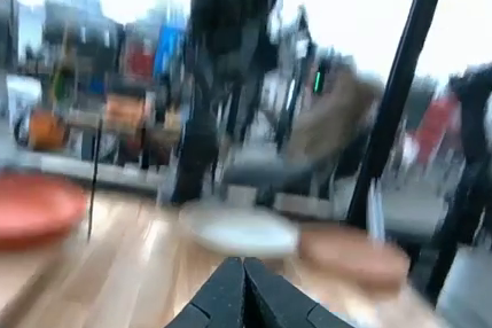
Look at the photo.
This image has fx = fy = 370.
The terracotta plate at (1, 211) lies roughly forty-four centimetres from the fingertips.
